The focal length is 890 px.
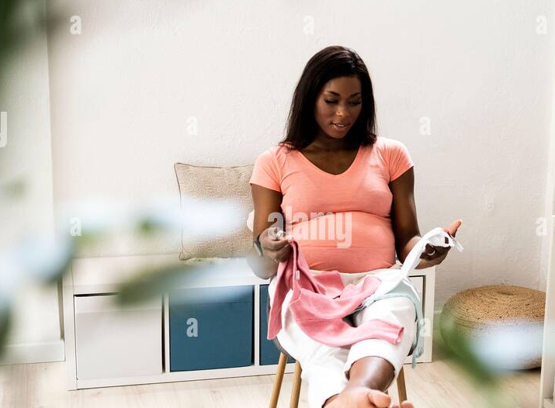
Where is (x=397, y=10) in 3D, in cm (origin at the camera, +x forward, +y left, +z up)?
(305, -41, 66)

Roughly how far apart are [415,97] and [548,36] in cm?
50

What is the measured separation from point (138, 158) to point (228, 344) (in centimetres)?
68

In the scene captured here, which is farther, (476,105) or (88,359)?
(476,105)

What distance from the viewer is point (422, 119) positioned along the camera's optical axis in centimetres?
315

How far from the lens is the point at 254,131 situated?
3.07m

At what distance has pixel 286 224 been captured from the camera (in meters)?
2.09

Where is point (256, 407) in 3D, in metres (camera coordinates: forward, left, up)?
(2.60, 0.06, -0.60)

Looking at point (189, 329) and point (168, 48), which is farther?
point (168, 48)

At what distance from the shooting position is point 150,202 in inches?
12.1

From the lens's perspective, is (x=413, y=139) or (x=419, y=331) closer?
(x=419, y=331)

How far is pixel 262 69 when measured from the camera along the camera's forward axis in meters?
3.02

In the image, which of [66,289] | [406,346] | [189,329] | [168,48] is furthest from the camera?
[168,48]

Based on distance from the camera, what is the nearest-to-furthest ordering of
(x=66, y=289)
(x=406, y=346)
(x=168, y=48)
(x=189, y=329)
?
(x=66, y=289) < (x=406, y=346) < (x=189, y=329) < (x=168, y=48)

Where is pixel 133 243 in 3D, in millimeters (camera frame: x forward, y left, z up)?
(251, 41, -11)

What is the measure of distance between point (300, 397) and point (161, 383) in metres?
0.46

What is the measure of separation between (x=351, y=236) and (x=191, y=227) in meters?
1.91

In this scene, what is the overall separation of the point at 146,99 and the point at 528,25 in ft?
4.29

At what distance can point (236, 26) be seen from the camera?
9.69ft

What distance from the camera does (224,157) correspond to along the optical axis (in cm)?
306

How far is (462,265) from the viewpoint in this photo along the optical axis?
3297mm

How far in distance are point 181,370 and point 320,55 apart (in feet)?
3.90

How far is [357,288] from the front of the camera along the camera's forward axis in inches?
81.9
